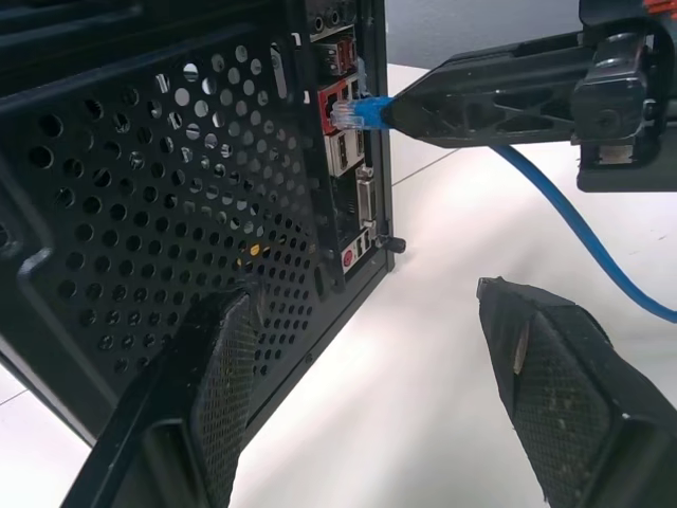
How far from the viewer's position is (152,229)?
12.8 cm

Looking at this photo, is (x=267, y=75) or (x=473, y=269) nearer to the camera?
(x=267, y=75)

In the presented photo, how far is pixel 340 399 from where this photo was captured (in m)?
0.216

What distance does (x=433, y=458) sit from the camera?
18.3 cm

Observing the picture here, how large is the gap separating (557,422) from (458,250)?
23.8 centimetres

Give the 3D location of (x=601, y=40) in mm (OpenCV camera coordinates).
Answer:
(70, -58, 110)

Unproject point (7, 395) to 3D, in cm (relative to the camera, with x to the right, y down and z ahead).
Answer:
(-19.6, 8.3, 24.3)

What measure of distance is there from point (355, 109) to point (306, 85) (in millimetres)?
26

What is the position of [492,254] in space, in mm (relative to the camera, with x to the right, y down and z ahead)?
(107, -1, 290)

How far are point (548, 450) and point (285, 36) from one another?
15.0cm

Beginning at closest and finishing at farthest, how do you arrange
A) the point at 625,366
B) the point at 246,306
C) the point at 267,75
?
the point at 625,366 → the point at 246,306 → the point at 267,75

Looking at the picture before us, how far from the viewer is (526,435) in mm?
78

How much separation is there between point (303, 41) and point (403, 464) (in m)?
0.180

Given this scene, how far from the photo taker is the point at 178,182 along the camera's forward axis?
0.133m

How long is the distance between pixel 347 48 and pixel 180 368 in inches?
6.60

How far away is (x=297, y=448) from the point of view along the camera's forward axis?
0.645 ft

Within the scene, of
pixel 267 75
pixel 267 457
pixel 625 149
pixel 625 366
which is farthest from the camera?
pixel 267 457

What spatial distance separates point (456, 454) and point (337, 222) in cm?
12.4

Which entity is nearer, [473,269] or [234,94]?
[234,94]

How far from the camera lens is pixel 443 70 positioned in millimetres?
142

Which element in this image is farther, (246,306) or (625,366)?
(246,306)

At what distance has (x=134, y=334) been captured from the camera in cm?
13.2

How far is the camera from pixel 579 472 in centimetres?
6.3
